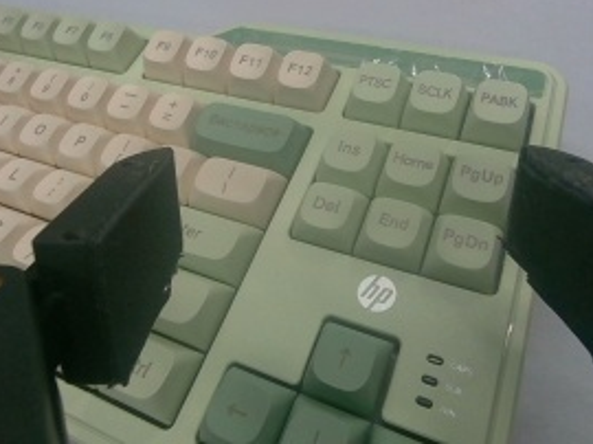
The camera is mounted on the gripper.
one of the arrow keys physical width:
1.9cm
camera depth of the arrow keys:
11.0cm
